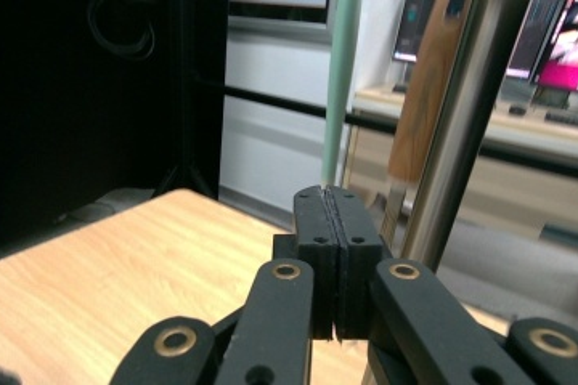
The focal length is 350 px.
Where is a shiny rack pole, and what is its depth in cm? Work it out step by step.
Position in the image: (459, 121)
Edges: (439, 121), (481, 136)
Size in pixels = sqrt((481 - 439)^2 + (136 - 121)^2) = 45 px
Real size: about 1.7 cm
Distance from the camera = focal length * real size / size in pixels = 350 * 1.7 / 45 = 13.2 cm
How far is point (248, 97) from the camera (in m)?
1.359
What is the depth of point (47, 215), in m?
1.441
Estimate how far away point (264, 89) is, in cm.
165.4
